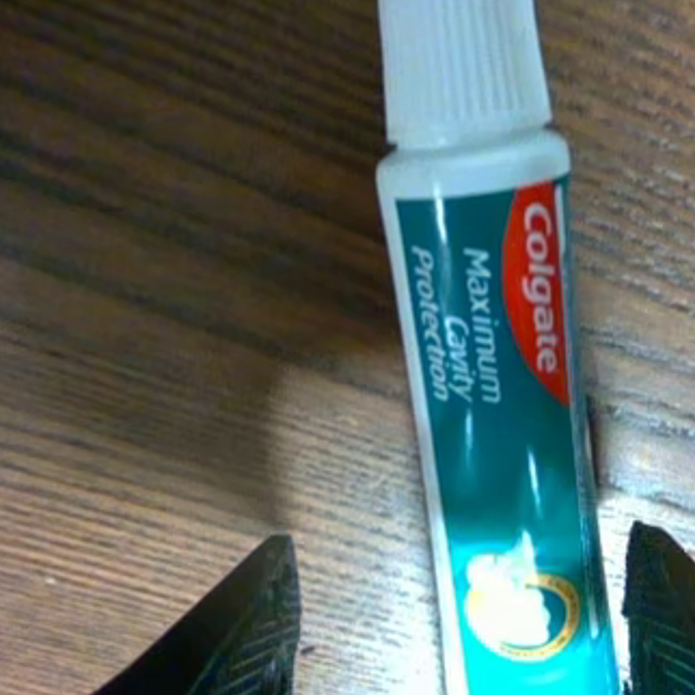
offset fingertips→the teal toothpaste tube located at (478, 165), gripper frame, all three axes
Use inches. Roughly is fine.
0 to the right, 2 up, 0 back

